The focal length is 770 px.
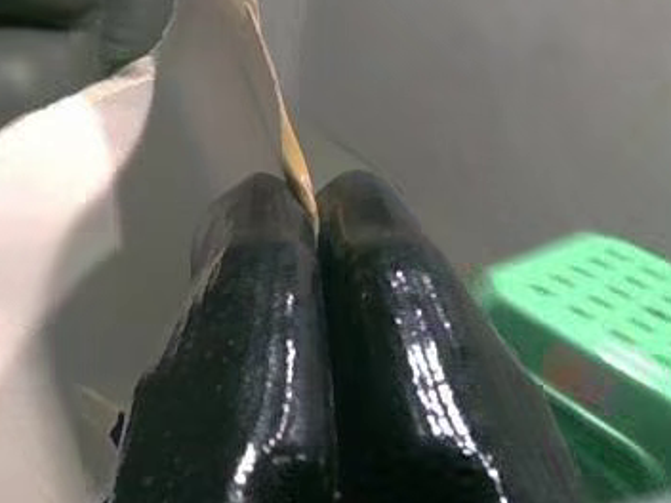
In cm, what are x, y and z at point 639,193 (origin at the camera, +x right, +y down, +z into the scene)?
(37.3, -7.5, 99.9)

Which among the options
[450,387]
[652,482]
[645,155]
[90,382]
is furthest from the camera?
[645,155]

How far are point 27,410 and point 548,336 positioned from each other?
646 millimetres

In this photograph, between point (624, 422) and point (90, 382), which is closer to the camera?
point (90, 382)

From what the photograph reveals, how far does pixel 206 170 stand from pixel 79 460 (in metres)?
0.053

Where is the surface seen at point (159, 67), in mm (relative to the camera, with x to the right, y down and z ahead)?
(-33, -35, 140)

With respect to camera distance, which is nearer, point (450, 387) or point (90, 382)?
point (450, 387)

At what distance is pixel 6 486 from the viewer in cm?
11.7

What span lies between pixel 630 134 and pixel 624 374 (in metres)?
0.420

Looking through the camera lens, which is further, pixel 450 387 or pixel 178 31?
pixel 178 31

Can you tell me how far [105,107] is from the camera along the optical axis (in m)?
0.147

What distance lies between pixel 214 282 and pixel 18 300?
0.075m

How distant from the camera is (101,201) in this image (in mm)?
141

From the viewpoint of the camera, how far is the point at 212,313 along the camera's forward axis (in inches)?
2.60

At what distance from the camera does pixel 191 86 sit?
136 mm

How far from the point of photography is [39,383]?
0.128 m

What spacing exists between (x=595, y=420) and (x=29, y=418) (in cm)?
65.7

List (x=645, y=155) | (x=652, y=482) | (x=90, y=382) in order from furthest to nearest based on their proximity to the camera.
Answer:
(x=645, y=155)
(x=652, y=482)
(x=90, y=382)

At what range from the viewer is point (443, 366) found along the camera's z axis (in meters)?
0.064

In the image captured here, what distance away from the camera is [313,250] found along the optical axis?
0.081m

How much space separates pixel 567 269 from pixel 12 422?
0.743m

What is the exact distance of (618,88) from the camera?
1.009m

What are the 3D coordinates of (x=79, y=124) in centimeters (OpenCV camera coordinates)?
(-5.1, -2.5, 14.6)
